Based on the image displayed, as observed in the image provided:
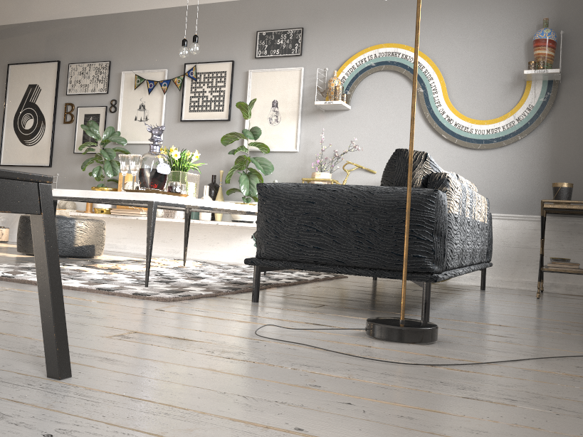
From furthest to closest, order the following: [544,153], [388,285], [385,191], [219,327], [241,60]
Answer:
[241,60]
[544,153]
[388,285]
[385,191]
[219,327]

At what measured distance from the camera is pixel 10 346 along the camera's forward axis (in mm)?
1715

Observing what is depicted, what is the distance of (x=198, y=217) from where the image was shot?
20.1 feet

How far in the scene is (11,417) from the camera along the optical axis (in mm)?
1136

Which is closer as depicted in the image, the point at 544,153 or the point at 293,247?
the point at 293,247

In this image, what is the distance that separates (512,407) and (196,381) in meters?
0.72

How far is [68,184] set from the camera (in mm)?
7025

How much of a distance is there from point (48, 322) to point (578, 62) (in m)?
4.79

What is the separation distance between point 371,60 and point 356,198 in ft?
10.3

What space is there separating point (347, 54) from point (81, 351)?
4597 mm

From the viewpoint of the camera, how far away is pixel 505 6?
5.23m

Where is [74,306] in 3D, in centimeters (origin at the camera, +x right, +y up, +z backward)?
(-88, -36, -256)

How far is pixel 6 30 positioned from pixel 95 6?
138 cm

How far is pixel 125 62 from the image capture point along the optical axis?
6781mm

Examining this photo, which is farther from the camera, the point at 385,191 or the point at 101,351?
the point at 385,191

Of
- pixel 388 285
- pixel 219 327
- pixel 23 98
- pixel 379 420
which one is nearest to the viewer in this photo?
pixel 379 420

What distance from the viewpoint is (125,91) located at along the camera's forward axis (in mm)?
6735

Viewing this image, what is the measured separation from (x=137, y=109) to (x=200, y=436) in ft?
19.5

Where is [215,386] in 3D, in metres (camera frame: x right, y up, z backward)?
(-0.18, -0.38, -1.46)

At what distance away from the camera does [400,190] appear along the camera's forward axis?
2.81 metres

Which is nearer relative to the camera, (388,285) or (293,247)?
(293,247)

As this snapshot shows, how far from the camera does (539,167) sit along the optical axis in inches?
200

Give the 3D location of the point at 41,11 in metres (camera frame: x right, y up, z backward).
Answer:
(-2.96, 2.46, -7.31)
